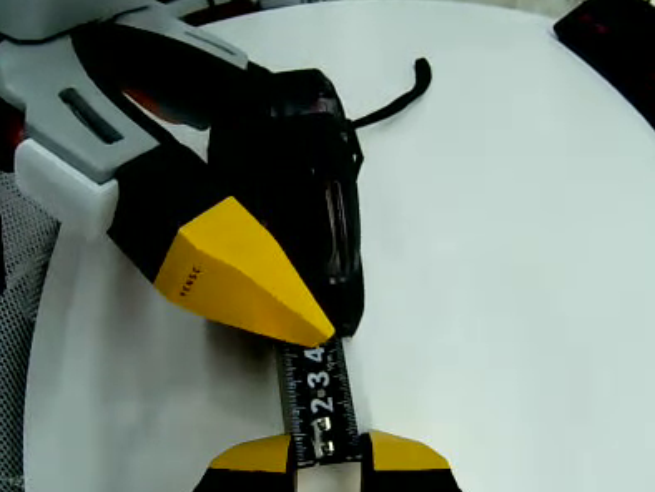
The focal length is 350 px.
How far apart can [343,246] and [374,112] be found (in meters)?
0.142

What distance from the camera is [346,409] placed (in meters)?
0.107

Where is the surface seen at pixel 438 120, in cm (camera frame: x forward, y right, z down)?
(21.3, 7.2, -8.3)

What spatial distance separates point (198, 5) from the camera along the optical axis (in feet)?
2.754

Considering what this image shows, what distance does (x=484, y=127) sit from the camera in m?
0.208

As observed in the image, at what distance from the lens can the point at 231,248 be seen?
0.320 feet

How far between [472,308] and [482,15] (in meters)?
0.394

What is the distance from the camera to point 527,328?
13.7cm

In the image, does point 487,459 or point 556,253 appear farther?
point 556,253

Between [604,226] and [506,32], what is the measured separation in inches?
10.93

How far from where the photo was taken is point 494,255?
15.7 cm

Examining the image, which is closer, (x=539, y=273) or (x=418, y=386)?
(x=418, y=386)

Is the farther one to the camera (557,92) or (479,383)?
(557,92)

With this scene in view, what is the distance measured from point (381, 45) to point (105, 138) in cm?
28.3

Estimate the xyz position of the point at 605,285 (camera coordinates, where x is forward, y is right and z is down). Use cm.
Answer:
(14.3, 14.7, 1.9)

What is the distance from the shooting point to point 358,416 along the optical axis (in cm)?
12.6

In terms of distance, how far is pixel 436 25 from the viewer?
12.41 inches

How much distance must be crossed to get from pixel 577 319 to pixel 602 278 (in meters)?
0.033

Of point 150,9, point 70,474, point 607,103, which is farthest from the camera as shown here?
point 607,103

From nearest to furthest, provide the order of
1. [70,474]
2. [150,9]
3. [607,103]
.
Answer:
[70,474], [150,9], [607,103]

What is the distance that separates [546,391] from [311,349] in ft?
0.338

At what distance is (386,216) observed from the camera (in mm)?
176

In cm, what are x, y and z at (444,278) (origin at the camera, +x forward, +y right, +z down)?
(15.5, 5.4, 1.5)
